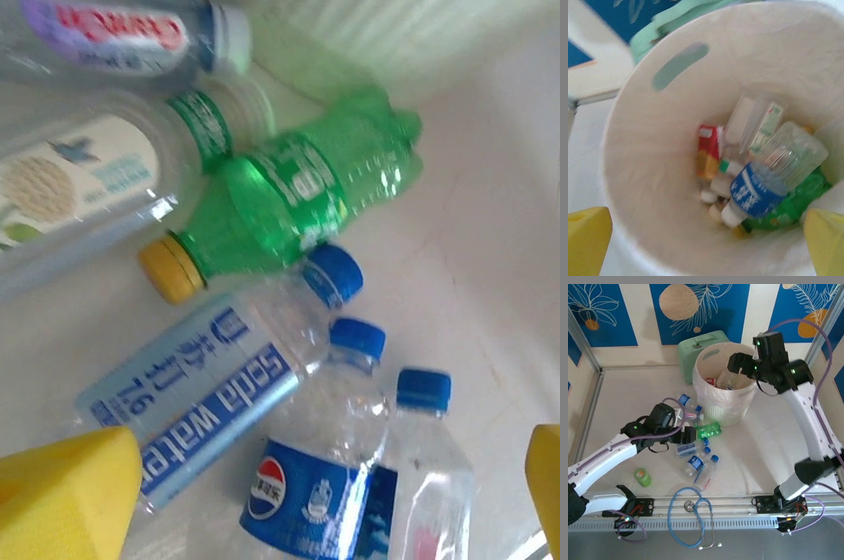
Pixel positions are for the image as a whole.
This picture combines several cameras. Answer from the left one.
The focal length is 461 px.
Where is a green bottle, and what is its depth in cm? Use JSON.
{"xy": [290, 198], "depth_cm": 20.5}
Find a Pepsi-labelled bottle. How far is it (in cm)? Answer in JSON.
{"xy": [312, 491], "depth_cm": 20.2}
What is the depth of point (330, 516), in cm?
20.1
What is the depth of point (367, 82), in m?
0.25
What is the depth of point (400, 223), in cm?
30.3
